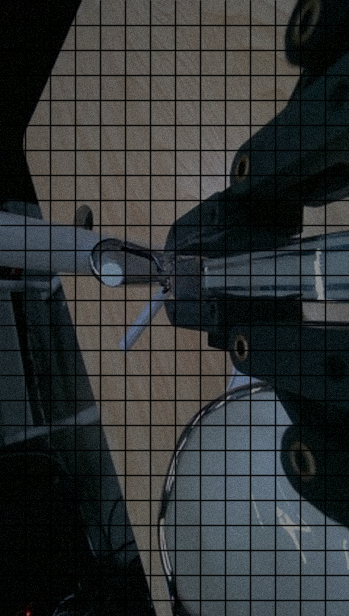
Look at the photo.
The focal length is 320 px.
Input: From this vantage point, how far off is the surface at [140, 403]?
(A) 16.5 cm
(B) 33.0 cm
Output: B
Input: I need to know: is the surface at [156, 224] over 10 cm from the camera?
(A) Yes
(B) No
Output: A
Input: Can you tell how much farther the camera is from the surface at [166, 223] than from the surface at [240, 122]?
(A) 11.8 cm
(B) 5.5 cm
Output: B
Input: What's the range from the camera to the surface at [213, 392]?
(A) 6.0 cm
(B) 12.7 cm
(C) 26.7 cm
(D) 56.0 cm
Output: C
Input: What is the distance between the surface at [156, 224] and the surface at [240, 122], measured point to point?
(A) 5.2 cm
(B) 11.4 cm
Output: B
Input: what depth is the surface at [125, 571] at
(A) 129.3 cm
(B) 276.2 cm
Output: A
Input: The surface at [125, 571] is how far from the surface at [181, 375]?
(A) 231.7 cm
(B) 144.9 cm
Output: B
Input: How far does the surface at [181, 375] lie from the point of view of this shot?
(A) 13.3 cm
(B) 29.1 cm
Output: B
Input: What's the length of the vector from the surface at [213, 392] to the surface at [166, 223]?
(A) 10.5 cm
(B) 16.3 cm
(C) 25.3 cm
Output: B
